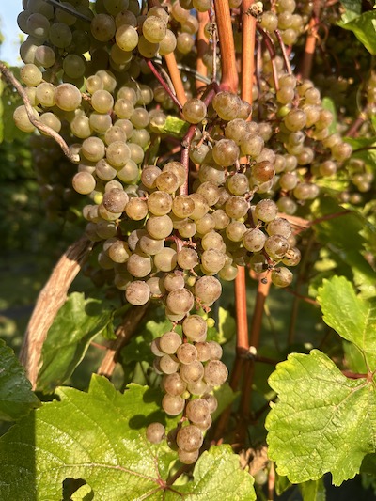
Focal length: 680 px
* **d(the green leaf at (71, 337), the grape stem at (52, 305)):** 35 mm
* **width across the pink-tinged grape at (208, 290):** 14 mm
* **camera range to the grape stem at (52, 305):** 393 mm
* **front-most of the reddish vine stem at (256, 344), the pink-tinged grape at (208, 290):** The pink-tinged grape
